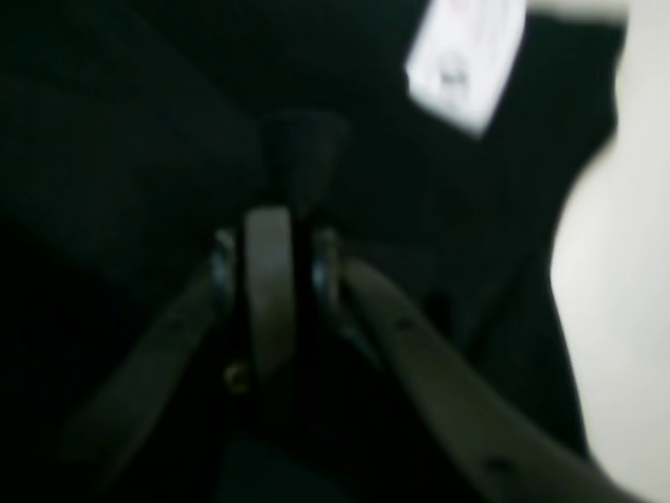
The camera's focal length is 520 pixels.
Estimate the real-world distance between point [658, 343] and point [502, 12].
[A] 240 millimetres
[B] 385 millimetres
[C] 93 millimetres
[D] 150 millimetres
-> [D]
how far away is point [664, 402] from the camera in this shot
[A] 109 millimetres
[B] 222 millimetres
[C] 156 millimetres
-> [B]
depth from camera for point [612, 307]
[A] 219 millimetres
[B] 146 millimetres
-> [A]
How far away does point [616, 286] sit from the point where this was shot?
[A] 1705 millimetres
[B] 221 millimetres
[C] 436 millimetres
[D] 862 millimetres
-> [B]
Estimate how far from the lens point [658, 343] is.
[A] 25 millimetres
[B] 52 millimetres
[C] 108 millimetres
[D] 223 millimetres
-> [D]
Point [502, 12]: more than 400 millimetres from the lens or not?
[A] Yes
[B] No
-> [B]
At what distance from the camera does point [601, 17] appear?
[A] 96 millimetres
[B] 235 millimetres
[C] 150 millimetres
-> [B]
